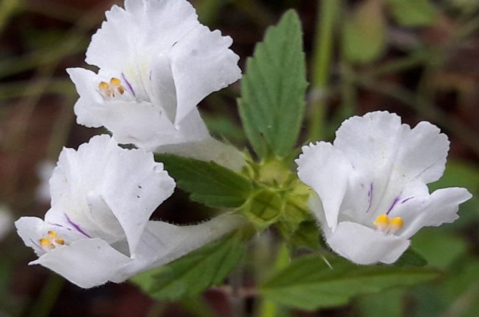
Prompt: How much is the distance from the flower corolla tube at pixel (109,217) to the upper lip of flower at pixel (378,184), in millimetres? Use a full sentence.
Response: The distance separating the flower corolla tube at pixel (109,217) and the upper lip of flower at pixel (378,184) is roughly 26 millimetres.

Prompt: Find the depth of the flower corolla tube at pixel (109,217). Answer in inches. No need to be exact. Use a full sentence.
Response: The flower corolla tube at pixel (109,217) appears at a camera distance of 4 inches.

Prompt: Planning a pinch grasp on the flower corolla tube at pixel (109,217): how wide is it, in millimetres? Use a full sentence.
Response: The span of the flower corolla tube at pixel (109,217) from edge to edge is 14 millimetres.

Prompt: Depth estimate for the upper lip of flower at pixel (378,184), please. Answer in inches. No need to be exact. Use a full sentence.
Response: The range from the camera to the upper lip of flower at pixel (378,184) is 4 inches.

